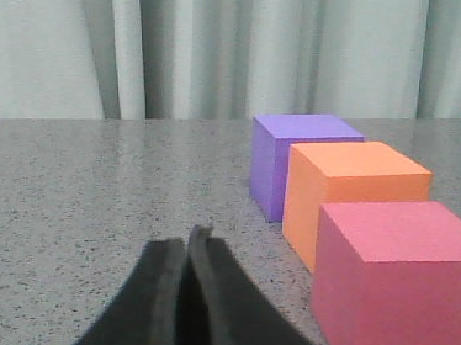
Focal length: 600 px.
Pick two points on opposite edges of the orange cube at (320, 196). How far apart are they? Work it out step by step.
Actual size: about 8.0 cm
Opposite edges: (282, 221), (393, 150)
Apparent size = sqrt((393 - 282)^2 + (221 - 150)^2) = 132 px
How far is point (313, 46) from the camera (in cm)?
66.9
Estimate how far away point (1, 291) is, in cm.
31.9
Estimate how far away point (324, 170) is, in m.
0.326
